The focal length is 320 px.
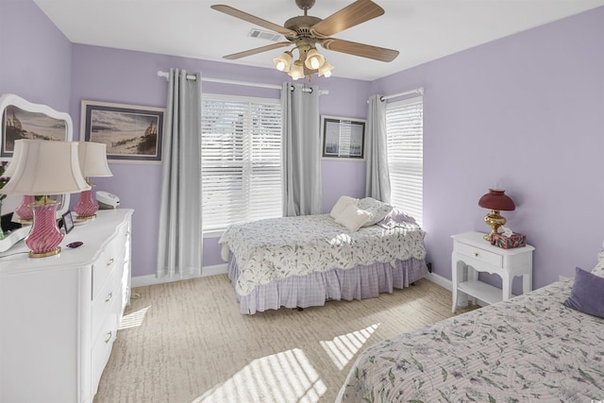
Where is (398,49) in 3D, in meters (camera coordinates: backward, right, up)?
(-3.42, 1.03, 1.62)

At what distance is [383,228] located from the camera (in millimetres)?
3678

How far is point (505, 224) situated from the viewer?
3.04 m

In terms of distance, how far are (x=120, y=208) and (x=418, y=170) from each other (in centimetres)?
360

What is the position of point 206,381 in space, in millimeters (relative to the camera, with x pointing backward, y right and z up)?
(-2121, -633, -1191)

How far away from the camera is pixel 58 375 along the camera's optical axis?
161 centimetres

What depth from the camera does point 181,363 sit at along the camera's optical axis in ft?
7.57

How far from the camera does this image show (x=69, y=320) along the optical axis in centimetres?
160

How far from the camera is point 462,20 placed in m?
2.69

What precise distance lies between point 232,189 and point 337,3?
2.46 metres

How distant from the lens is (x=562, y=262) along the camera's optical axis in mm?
2650

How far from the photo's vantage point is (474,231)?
3334mm

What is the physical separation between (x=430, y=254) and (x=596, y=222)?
5.67 ft

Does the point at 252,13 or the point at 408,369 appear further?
the point at 252,13

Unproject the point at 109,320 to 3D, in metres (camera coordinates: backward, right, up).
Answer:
(-2.11, -1.27, -0.78)

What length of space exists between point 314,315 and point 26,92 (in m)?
2.94

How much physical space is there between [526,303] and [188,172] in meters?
3.37

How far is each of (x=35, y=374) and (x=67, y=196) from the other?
1.58m

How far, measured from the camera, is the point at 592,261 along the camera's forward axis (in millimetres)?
2475

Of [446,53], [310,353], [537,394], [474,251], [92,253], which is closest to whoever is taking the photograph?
[537,394]

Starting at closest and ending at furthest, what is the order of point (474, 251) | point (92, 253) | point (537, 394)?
1. point (537, 394)
2. point (92, 253)
3. point (474, 251)

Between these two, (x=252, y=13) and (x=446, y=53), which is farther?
(x=446, y=53)

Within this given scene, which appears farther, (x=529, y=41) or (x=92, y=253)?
(x=529, y=41)
